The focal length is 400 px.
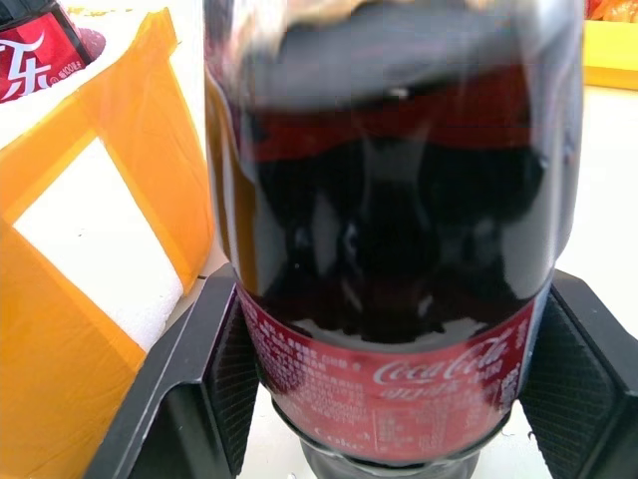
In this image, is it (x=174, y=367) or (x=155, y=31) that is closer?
(x=174, y=367)

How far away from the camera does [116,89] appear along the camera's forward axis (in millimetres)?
129

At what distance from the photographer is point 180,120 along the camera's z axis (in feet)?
0.549

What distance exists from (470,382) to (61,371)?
0.362ft

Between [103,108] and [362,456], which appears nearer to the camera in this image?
[362,456]

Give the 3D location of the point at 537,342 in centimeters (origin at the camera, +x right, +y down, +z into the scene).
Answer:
(3.9, 1.8, 6.8)

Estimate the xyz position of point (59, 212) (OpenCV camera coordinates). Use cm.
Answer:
(-7.2, -0.7, 11.0)

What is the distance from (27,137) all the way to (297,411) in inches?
3.79

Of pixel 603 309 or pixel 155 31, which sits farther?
pixel 155 31

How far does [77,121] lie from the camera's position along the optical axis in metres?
0.115

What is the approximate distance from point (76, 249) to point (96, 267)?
0.011m

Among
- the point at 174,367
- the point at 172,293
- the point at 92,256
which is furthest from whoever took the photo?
the point at 172,293

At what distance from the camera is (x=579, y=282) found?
2.66 inches

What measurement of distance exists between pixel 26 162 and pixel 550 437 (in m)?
0.130

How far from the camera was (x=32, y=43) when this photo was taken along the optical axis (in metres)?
0.125

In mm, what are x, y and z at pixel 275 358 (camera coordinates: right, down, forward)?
(-6, 18, 60)

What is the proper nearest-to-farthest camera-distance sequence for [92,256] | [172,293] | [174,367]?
[174,367], [92,256], [172,293]

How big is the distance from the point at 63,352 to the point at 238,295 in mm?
78

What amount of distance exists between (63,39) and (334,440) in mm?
150

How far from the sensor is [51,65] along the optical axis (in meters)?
0.130

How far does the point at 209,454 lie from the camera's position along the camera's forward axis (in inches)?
2.42

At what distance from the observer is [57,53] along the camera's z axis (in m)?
0.131

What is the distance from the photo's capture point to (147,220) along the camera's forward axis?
5.89 inches
